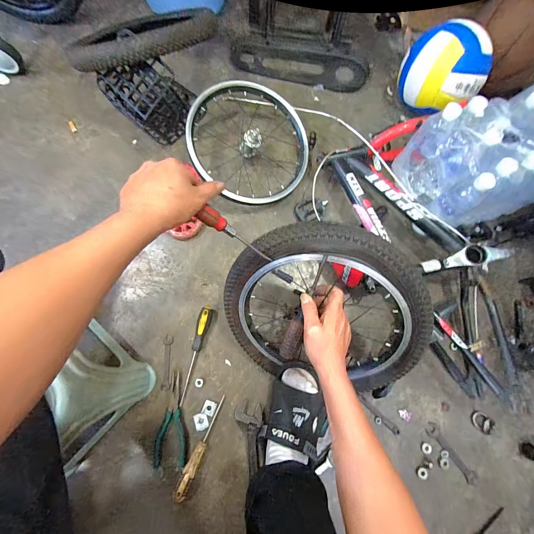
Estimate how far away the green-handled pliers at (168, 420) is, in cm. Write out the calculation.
Edge pixels: (177, 370), (155, 469)
Physical size across the line of sight ~ 22.4 cm
Apparent size = sqrt((177 - 155)**2 + (469 - 370)**2) = 101 px
Focal length ~ 280 px
Distance from the camera = focal length * physical size / apparent size = 280 * 22.4 / 101 = 62.1 cm
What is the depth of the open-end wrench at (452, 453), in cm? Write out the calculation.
Edge pixels: (428, 424), (476, 483)
Physical size across the line of sight ~ 17.0 cm
Apparent size = sqrt((476 - 428)**2 + (483 - 424)**2) = 76 px
Distance from the camera = focal length * physical size / apparent size = 280 * 17.0 / 76 = 62.6 cm
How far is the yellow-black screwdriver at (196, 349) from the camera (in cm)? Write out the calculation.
Edge pixels: (210, 307), (178, 405)
Physical size across the line of sight ~ 23.7 cm
Apparent size = sqrt((210 - 178)**2 + (405 - 307)**2) = 103 px
Distance from the camera = focal length * physical size / apparent size = 280 * 23.7 / 103 = 64.4 cm
